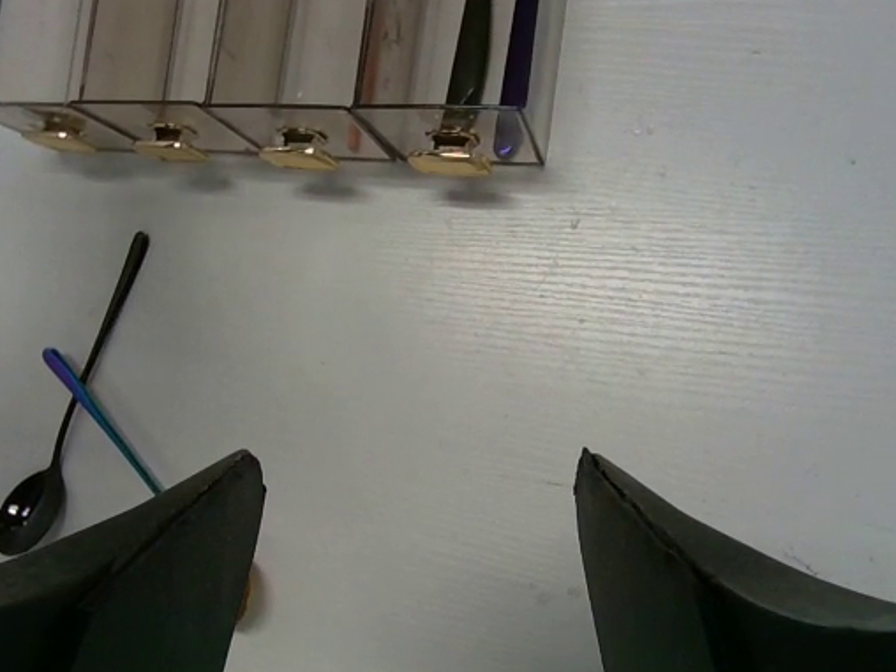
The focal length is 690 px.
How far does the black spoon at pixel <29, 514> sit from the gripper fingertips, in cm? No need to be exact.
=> 36 centimeters
